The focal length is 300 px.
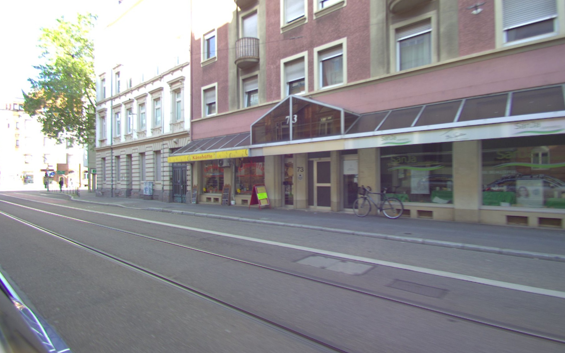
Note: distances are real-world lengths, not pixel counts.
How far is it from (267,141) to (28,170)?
71972 millimetres

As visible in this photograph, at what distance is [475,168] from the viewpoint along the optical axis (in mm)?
8911

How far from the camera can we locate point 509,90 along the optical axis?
8.39 metres

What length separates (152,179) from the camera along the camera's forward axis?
21568mm

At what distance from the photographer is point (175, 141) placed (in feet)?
62.7

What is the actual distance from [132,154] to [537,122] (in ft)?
79.9

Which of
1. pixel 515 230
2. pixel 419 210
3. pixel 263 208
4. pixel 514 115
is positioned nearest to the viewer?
pixel 514 115

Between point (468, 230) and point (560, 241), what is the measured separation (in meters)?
1.77

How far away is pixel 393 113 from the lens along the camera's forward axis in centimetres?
1020

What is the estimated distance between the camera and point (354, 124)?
10.6 metres

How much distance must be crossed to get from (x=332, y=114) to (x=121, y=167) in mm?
20236

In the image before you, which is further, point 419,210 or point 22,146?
point 22,146

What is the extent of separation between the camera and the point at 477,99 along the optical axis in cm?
876

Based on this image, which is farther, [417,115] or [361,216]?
[361,216]

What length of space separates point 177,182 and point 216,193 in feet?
13.3

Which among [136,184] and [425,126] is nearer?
[425,126]

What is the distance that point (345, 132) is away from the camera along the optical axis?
1005 centimetres

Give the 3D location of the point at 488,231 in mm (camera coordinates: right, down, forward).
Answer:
(5228, 1362, 7739)

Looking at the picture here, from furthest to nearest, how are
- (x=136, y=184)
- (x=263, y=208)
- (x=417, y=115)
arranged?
1. (x=136, y=184)
2. (x=263, y=208)
3. (x=417, y=115)

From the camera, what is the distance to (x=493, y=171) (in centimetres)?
887

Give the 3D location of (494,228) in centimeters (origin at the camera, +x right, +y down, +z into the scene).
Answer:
(567, 134, 814)

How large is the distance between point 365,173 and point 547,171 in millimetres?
7404

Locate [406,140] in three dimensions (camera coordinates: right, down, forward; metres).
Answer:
(3.58, -1.02, 8.75)
